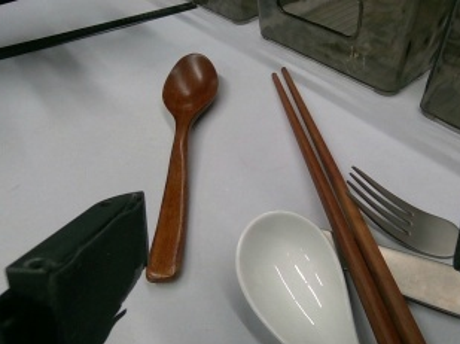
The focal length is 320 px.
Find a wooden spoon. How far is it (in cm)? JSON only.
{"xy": [189, 88], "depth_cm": 22.9}
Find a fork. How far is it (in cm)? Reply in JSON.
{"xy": [422, 231], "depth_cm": 15.5}
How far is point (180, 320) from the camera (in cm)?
13.9
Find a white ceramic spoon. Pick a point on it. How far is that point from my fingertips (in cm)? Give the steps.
Where the fingertips would meet: at (293, 197), depth ≈ 11.2 cm
White ceramic spoon: at (291, 277), depth ≈ 13.3 cm
Forward = object depth - fingertip depth = 13.3 - 11.2 = 2.1 cm
Right of the fingertips ≈ 0.1 cm
Down from the fingertips ≈ 3.4 cm
Distance = √(forward² + right² + down²) = √(2.1² + 0.1² + 3.4²) = 4.0 cm
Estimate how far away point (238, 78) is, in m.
0.262
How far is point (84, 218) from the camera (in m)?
0.065
